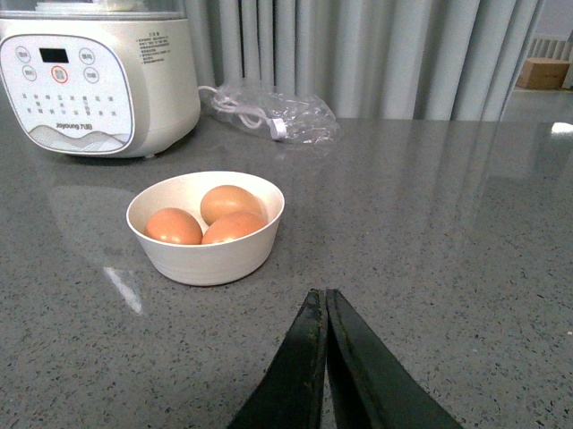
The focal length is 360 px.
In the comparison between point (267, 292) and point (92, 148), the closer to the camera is point (267, 292).
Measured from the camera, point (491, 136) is 0.584 meters away.
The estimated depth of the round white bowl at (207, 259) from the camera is 0.235 meters.
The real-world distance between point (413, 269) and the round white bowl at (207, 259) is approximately 0.161 meters.
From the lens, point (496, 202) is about 0.383 meters away.
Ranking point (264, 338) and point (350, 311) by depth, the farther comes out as point (264, 338).
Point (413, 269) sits 0.284 meters from the camera.
